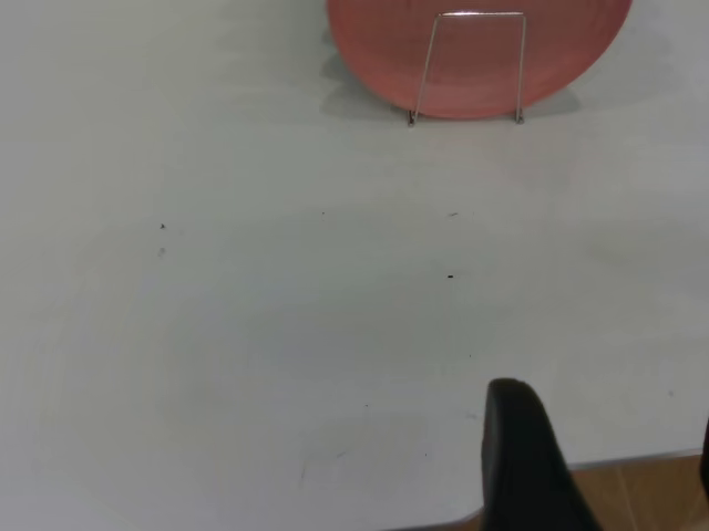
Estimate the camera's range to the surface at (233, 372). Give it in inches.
about 17.7 inches
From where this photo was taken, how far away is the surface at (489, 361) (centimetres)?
about 44.5 centimetres
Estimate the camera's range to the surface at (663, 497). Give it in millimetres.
about 403 millimetres
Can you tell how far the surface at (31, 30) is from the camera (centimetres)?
about 59.9 centimetres
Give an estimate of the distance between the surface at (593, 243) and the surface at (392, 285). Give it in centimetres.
about 14.5 centimetres
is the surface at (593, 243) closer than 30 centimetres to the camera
no
